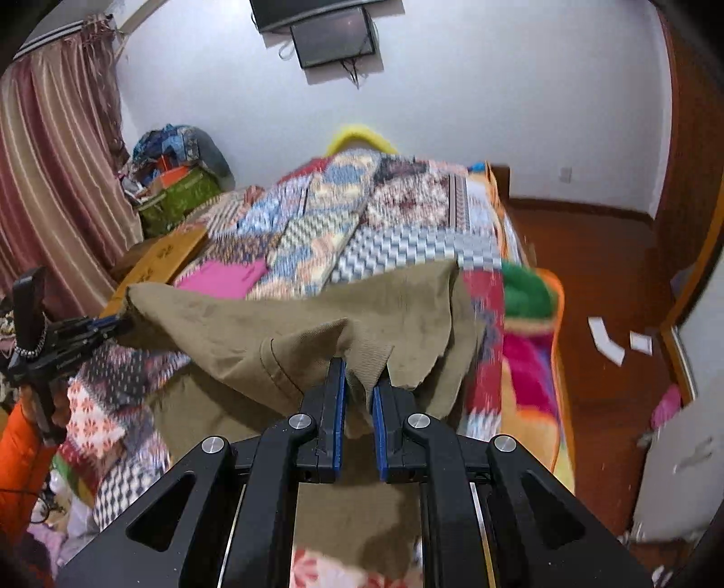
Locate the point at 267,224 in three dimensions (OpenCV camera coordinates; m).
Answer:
(-0.225, -0.197, 0.689)

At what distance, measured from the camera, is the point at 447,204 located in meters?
0.51

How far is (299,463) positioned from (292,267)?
409mm

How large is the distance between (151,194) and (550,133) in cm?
239.9

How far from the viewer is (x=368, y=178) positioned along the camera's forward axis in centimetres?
67.7

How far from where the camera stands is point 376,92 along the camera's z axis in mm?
1169

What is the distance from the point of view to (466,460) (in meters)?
0.06

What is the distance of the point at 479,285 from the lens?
357 mm

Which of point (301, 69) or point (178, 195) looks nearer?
point (301, 69)

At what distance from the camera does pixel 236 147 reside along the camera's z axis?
150.5 centimetres

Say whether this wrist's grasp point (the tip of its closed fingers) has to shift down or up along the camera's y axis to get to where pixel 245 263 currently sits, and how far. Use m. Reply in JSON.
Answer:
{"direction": "up", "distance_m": 0.123}

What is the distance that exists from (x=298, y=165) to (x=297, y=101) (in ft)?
1.38

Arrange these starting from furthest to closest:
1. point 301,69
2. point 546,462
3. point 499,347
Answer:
point 301,69
point 499,347
point 546,462

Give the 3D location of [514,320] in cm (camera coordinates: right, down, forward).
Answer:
(21.0, 2.7, 32.3)

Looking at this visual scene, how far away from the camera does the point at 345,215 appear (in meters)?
0.61

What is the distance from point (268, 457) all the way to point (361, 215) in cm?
51.4

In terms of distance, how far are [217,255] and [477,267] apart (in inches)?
24.75

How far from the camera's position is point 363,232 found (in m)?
0.50

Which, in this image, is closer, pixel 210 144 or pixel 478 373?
pixel 478 373

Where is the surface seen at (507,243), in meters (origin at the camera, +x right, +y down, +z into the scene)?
(0.303, -0.110, 0.485)

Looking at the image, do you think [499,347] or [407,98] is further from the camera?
[407,98]

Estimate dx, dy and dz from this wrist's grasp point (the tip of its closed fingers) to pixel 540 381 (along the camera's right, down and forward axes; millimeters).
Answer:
(245, 72, 168)

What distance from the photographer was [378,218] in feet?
1.73

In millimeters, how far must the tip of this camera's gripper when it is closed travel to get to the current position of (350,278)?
293

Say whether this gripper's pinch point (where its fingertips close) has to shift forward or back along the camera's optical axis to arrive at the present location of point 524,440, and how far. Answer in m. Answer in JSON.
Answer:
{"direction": "forward", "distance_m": 0.104}

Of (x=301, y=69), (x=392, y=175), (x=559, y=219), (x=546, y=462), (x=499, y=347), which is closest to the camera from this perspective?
(x=546, y=462)

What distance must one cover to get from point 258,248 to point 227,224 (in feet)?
1.66
